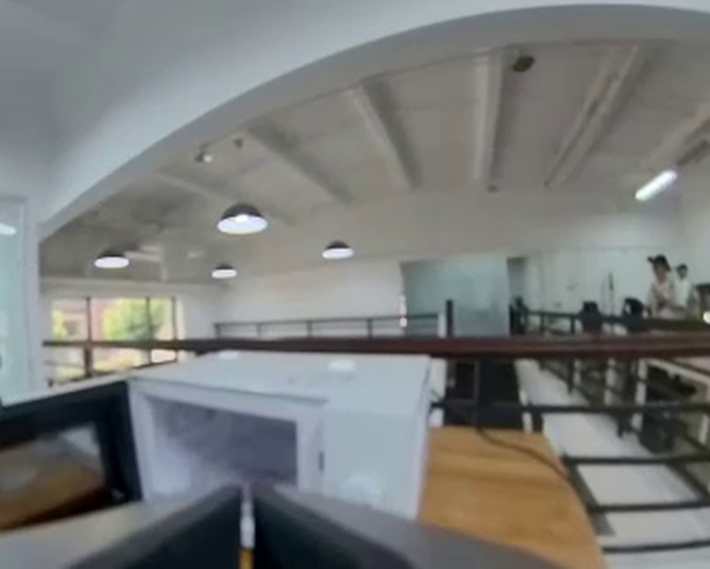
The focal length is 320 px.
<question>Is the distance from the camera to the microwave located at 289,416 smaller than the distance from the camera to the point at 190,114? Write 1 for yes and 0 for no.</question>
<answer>1</answer>
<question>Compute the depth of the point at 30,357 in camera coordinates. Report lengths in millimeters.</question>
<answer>1791 millimeters.</answer>
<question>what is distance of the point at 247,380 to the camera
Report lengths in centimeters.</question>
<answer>36.9 centimeters.</answer>
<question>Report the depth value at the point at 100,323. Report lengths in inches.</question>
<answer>156.9 inches.</answer>
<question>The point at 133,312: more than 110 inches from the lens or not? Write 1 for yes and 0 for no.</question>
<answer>1</answer>
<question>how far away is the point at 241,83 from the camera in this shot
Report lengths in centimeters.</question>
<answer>134.7 centimeters.</answer>
